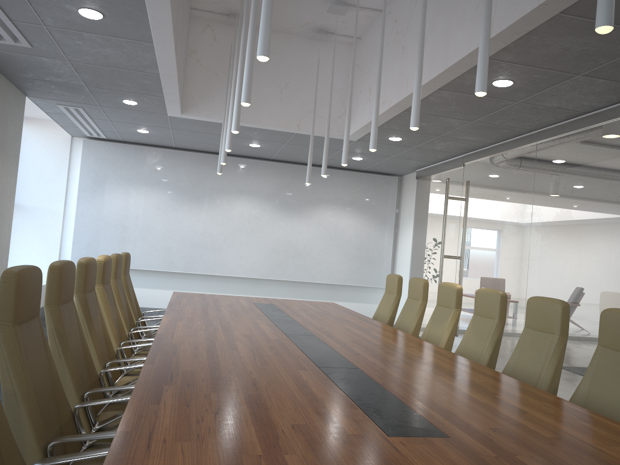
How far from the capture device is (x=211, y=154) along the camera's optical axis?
11092mm

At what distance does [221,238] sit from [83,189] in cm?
285

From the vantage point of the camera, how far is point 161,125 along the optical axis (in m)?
8.95

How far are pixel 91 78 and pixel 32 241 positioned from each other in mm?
5155

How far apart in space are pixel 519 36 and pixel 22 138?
9.54 metres

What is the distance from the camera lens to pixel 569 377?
626cm

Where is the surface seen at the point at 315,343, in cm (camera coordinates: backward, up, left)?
(-414, -86, -4)

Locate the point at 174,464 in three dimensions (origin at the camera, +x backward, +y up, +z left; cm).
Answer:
(-166, -72, 42)

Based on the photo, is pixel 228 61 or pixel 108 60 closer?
pixel 108 60

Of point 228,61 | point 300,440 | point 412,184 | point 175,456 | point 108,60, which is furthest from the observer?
point 412,184

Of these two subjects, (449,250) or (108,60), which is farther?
(449,250)

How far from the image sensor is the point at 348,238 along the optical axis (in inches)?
460

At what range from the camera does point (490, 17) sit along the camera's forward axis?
324cm

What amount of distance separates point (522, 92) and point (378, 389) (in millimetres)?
4206

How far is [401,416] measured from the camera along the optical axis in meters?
2.39

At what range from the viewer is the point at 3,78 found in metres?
6.88

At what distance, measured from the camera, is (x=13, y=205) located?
7.67 m

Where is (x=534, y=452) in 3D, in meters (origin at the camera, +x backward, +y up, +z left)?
(-2.06, -0.85, -0.86)

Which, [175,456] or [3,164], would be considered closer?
[175,456]

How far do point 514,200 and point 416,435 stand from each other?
620 cm

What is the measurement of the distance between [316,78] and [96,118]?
145 inches

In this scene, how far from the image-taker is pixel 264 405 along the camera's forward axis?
2.37 metres

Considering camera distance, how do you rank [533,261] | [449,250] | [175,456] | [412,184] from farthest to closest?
[412,184]
[449,250]
[533,261]
[175,456]
